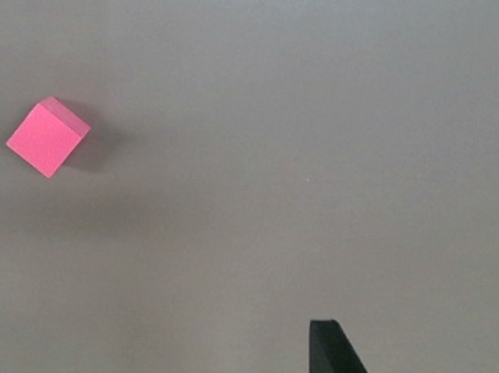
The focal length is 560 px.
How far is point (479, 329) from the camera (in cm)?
69.4
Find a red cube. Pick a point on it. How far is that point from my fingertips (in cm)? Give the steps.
Where the fingertips would meet: pixel (145, 332), depth ~ 16.4 cm
Red cube: pixel (48, 137), depth ~ 60.1 cm
Forward = object depth - fingertip depth = 60.1 - 16.4 = 43.7 cm
Right of the fingertips ~ -13.3 cm
Down from the fingertips ~ -5.1 cm
Total distance = sqrt(forward**2 + right**2 + down**2) = sqrt(43.7**2 + (-13.3)**2 + (-5.1)**2) = 46.0 cm
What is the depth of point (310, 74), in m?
0.64
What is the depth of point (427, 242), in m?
0.68
